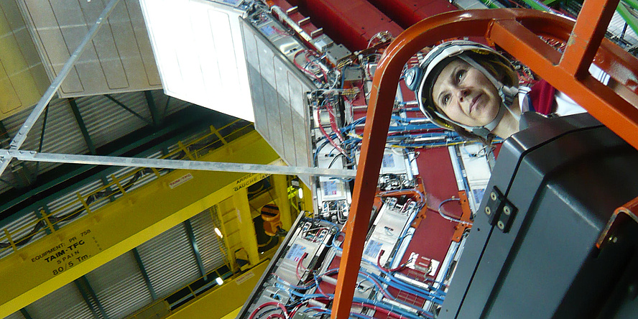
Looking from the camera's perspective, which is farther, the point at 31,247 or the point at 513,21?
the point at 31,247

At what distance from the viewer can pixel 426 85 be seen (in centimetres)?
440

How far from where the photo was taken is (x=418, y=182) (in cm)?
632

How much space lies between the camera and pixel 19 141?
295 inches

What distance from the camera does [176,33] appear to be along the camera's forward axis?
8852 mm

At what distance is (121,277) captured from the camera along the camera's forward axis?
50.7 feet

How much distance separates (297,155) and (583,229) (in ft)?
19.9

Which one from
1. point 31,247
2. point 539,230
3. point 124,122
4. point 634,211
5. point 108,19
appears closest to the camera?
point 634,211

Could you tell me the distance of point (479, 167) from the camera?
632 centimetres

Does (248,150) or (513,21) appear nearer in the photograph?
(513,21)

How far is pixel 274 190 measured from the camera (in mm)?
15977

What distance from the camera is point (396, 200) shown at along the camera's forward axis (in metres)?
6.24

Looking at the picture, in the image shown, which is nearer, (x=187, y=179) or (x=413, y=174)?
(x=413, y=174)

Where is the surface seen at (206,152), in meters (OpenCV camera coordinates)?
(-2.68, -0.16, 14.24)

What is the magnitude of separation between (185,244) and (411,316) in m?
11.7

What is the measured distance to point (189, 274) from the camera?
55.1ft

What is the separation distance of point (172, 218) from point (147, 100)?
119 inches

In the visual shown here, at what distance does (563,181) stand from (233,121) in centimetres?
1274

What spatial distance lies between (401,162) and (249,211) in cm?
878

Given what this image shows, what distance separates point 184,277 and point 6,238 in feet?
16.2

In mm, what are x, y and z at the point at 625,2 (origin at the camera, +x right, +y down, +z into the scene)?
(3777, -1935, 7375)

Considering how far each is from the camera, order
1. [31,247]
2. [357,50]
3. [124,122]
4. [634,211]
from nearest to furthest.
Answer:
[634,211] → [357,50] → [31,247] → [124,122]

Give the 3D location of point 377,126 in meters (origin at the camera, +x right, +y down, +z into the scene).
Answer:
(0.31, -0.18, 3.16)
